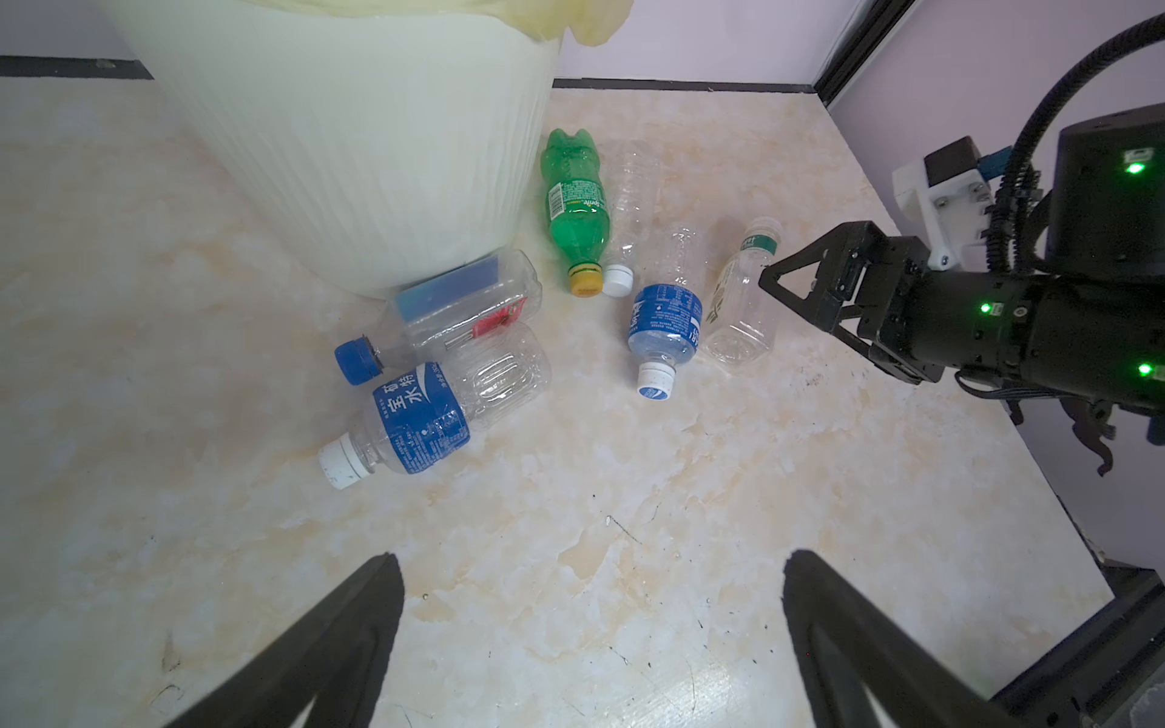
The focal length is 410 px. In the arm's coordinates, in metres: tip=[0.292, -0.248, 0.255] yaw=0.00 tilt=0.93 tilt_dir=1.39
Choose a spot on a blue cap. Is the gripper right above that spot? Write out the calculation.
Blue cap: at (358, 362)
Going straight down, the gripper lands at: (508, 561)
Gap right in the picture ≈ -0.121 m
Gap up in the picture ≈ 0.125 m
Picture right, in the arm's axes = (cos(yaw), sin(yaw)) = (cos(0.00), sin(0.00)) = (1.000, 0.000)
Picture up, in the arm's axes = (-sin(yaw), cos(yaw)) = (0.000, 1.000)
Move = gap right × picture right + gap up × picture up = -0.121 × (1.000, 0.000) + 0.125 × (0.000, 1.000) = (-0.121, 0.125) m
Goal = tip + move = (0.292, -0.248) + (-0.121, 0.125) = (0.171, -0.123) m
Distance to move = √((-0.121)² + 0.125²) = 0.174 m
Lined up (within 0.02 m)? 0.174 ≥ 0.02, so no
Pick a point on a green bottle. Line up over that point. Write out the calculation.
Green bottle: at (576, 203)
Going straight down, the gripper lands at: (508, 561)
Gap right in the picture ≈ 0.036 m
Gap up in the picture ≈ 0.279 m
Picture right, in the arm's axes = (cos(yaw), sin(yaw)) = (cos(0.00), sin(0.00)) = (1.000, 0.000)
Picture up, in the arm's axes = (-sin(yaw), cos(yaw)) = (0.000, 1.000)
Move = gap right × picture right + gap up × picture up = 0.036 × (1.000, 0.000) + 0.279 × (0.000, 1.000) = (0.036, 0.279) m
Goal = tip + move = (0.292, -0.248) + (0.036, 0.279) = (0.328, 0.031) m
Distance to move = √(0.036² + 0.279²) = 0.281 m
Lined up to begin with (within 0.02 m)? 0.281 ≥ 0.02, so no
